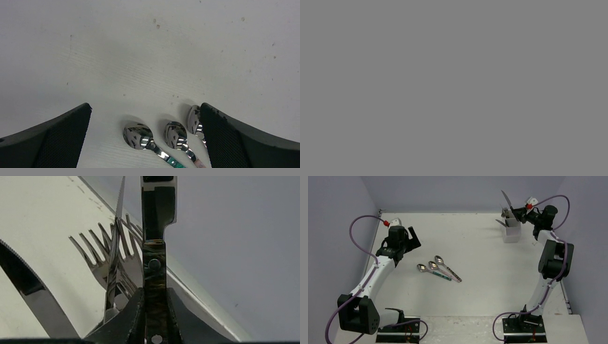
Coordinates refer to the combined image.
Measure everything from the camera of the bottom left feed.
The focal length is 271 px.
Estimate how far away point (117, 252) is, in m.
0.19
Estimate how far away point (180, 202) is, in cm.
38.3
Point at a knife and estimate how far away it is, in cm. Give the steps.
Pixel: (16, 274)
Edges: (16, 288), (35, 274)
Apparent size = sqrt((35 - 16)^2 + (288 - 274)^2) = 24 px
Real size: about 1.4 cm
Depth = focal length * real size / apparent size = 271 * 1.4 / 24 = 15.8 cm
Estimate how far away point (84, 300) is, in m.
0.34
